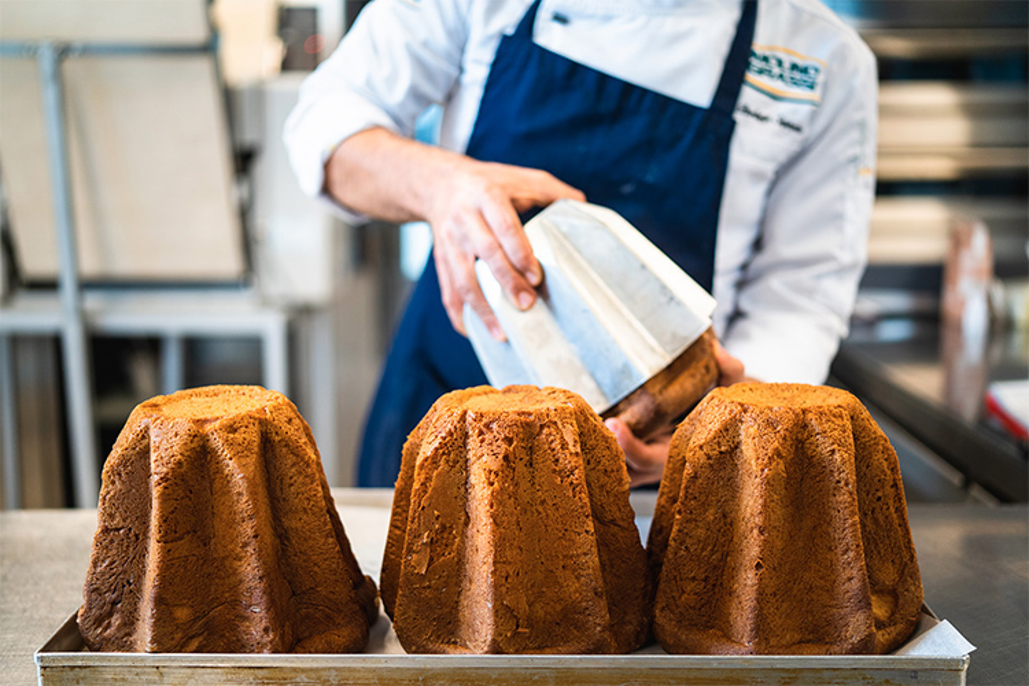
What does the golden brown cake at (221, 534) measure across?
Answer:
Probably around 8.3 inches.
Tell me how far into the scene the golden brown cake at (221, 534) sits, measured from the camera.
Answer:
It's 37.2 inches away.
